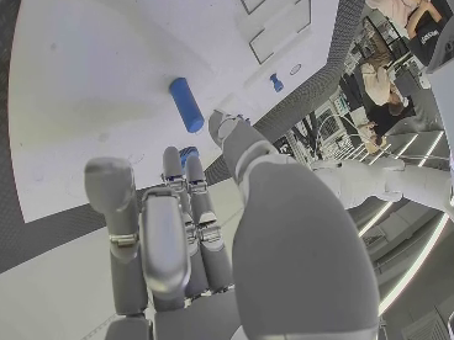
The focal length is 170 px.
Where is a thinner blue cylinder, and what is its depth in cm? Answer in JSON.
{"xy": [180, 91], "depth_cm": 12.7}
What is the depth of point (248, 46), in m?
0.15
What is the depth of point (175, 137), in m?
0.21
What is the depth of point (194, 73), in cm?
13.9
